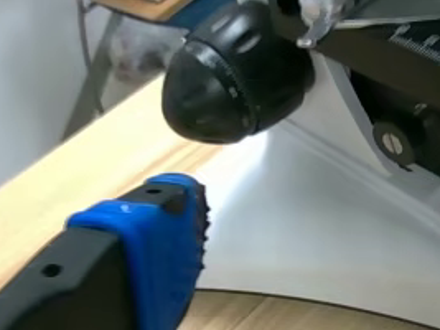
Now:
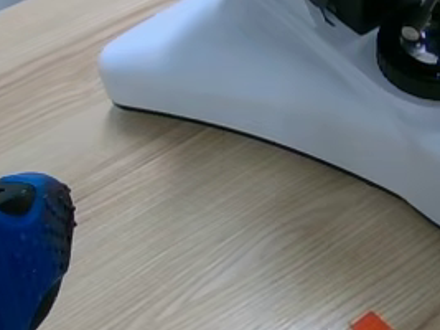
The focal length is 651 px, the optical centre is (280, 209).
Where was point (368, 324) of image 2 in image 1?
out of view
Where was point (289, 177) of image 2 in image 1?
out of view
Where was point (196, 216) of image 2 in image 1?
out of view
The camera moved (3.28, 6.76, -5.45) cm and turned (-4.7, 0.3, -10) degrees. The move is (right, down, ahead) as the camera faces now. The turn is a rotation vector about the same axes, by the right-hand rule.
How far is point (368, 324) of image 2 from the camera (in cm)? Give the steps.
In image 1: out of view, so can't triangulate
Estimated depth ≈ 32.1 cm
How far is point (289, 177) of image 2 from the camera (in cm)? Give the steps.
In image 1: out of view, so can't triangulate
Estimated depth ≈ 38.2 cm
